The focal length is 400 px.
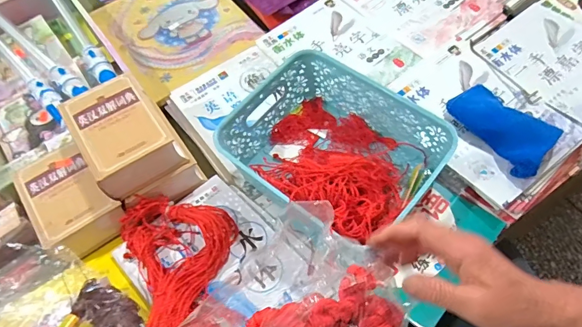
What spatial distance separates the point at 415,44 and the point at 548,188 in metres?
0.326

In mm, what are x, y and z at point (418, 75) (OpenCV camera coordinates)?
(202, -137, 623)

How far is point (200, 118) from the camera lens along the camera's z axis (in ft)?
2.276

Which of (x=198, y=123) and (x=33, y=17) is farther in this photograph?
(x=33, y=17)

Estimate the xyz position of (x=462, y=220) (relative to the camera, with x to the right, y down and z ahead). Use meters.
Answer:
(0.239, 0.080, 0.532)

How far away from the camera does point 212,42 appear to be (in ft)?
2.570

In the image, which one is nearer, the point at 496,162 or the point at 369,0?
the point at 496,162

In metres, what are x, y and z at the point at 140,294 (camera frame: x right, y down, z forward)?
(-0.196, 0.175, 0.535)

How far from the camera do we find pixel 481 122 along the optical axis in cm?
54.7

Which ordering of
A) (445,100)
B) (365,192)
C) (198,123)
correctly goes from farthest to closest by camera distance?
(198,123)
(445,100)
(365,192)

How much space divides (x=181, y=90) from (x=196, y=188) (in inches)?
8.09

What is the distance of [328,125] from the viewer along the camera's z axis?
0.637 metres

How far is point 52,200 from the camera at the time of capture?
0.568 meters

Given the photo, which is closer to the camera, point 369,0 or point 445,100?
point 445,100

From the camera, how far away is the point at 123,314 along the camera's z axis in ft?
1.611

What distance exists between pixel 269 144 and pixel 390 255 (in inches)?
12.77

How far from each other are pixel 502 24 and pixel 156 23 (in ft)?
2.131

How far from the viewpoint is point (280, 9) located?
778 mm

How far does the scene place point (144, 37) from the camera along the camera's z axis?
2.676 ft

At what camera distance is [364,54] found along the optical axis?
705 millimetres

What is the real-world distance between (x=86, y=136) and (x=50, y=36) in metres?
0.385

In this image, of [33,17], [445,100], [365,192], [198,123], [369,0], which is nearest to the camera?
[365,192]

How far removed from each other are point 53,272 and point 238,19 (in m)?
0.541
